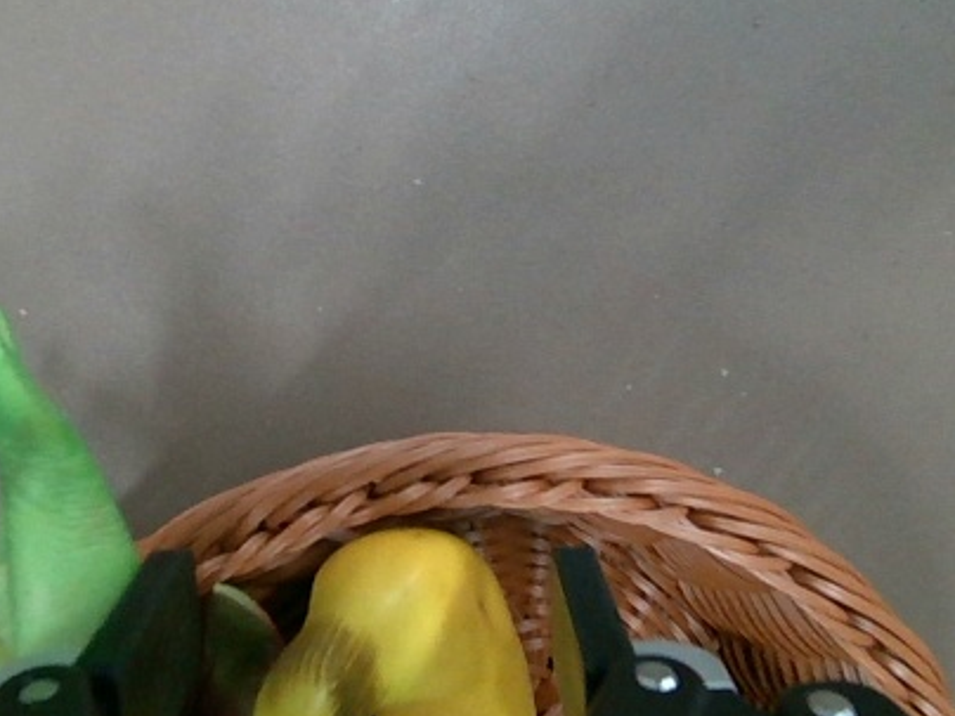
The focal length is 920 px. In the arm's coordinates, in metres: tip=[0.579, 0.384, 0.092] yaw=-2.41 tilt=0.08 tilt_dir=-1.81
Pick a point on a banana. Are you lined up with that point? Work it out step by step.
Banana: pixel (410, 641)
Going straight down, the gripper lands at: (372, 562)
Error right in the picture ≈ 0.006 m
Error up in the picture ≈ -0.014 m
Picture right, in the arm's axes = (cos(yaw), sin(yaw)) = (cos(-2.41), sin(-2.41)) = (-0.744, -0.668)
Picture up, in the arm's axes = (-sin(yaw), cos(yaw)) = (0.668, -0.744)
Move = error right × picture right + error up × picture up = 0.006 × (-0.744, -0.668) + (-0.014) × (0.668, -0.744) = (-0.014, 0.006) m
Goal = tip + move = (0.579, 0.384) + (-0.014, 0.006) = (0.565, 0.390) m
Length of the move = √((-0.014)² + 0.006²) = 0.015 m
Lined up (within 0.02 m)? 0.015 < 0.02, so yes
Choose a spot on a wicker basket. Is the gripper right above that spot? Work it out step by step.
Wicker basket: pixel (707, 568)
Going straight down, the gripper lands at: (372, 562)
Error right in the picture ≈ 0.079 m
Error up in the picture ≈ -0.020 m
Picture right, in the arm's axes = (cos(yaw), sin(yaw)) = (cos(-2.41), sin(-2.41)) = (-0.744, -0.668)
Picture up, in the arm's axes = (-sin(yaw), cos(yaw)) = (0.668, -0.744)
Move = error right × picture right + error up × picture up = 0.079 × (-0.744, -0.668) + (-0.020) × (0.668, -0.744) = (-0.072, -0.038) m
Goal = tip + move = (0.579, 0.384) + (-0.072, -0.038) = (0.507, 0.346) m
Length of the move = √((-0.072)² + (-0.038)²) = 0.081 m
Lined up (within 0.02 m)? 0.081 ≥ 0.02, so no
